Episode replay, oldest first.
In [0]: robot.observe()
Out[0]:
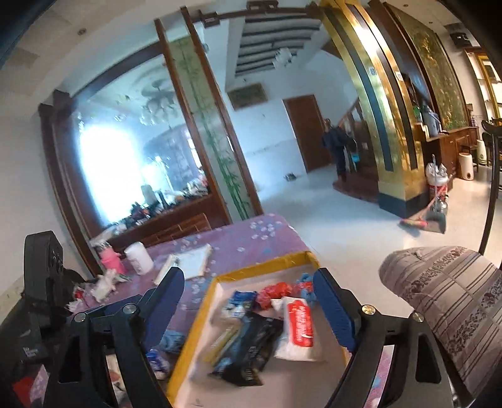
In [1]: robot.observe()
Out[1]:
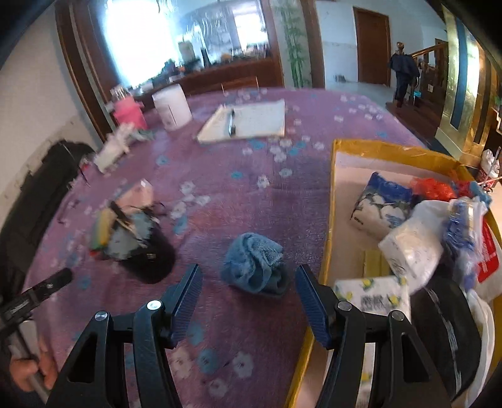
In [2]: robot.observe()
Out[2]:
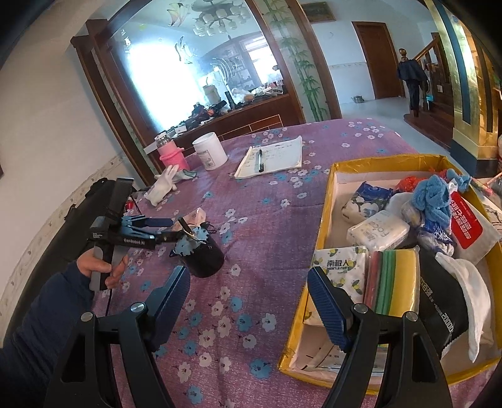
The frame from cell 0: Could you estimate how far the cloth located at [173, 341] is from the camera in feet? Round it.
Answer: 1ft
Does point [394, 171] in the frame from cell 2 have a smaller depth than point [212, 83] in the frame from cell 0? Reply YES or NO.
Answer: YES
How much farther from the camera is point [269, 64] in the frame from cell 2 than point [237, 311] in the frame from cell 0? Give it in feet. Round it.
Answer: 2ft
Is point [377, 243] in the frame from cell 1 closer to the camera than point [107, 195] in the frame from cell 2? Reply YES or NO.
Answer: YES
